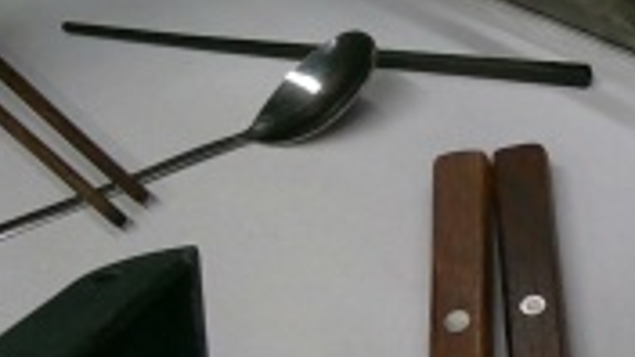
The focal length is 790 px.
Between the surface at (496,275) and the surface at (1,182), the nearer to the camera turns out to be the surface at (496,275).
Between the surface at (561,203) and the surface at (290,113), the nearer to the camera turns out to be the surface at (561,203).
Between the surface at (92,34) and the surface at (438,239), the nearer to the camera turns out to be the surface at (438,239).
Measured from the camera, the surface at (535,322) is 0.170 m away.
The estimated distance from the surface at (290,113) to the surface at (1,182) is 0.106 m.
